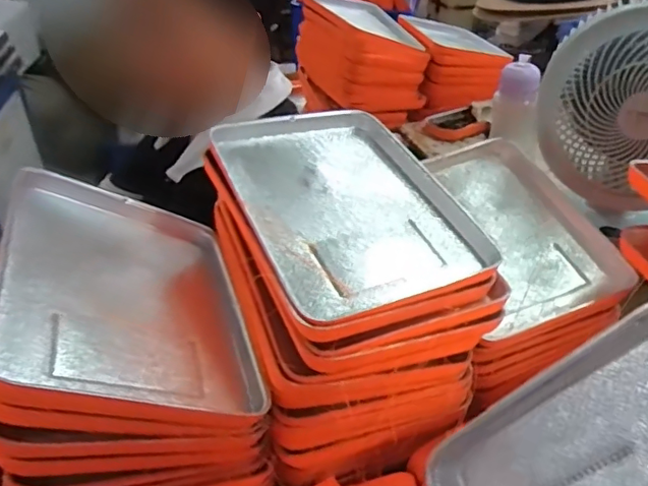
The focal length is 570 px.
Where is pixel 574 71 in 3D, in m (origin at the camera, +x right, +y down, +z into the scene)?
(0.268, -0.183, 0.581)

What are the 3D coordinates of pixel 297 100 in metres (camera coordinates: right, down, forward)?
(-0.052, -0.321, 1.298)

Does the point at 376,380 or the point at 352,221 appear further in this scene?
the point at 352,221

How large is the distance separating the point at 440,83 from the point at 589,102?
21.84 inches

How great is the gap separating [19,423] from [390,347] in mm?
235

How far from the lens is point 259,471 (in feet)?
1.51

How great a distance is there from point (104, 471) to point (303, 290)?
0.18 m

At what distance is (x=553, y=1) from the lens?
52.21 inches

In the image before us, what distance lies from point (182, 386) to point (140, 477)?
0.218 feet

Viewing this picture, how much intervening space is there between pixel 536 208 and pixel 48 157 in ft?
6.54

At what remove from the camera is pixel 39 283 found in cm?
43.0

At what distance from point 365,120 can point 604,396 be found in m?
0.44

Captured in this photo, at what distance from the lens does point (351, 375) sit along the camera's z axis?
425 mm

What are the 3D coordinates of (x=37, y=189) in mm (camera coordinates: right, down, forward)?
(-226, -43, 490)

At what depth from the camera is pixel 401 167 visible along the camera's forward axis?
1.890ft

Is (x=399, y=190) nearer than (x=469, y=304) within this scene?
No

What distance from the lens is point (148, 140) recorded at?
0.84 metres

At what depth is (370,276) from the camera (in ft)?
1.53

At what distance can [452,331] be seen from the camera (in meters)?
0.44

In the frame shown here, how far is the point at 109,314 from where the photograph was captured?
0.45 meters

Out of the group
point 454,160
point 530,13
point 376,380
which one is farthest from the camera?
point 530,13

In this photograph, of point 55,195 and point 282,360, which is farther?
point 55,195

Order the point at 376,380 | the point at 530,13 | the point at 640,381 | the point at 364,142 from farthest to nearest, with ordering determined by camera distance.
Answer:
the point at 530,13 > the point at 364,142 > the point at 376,380 > the point at 640,381
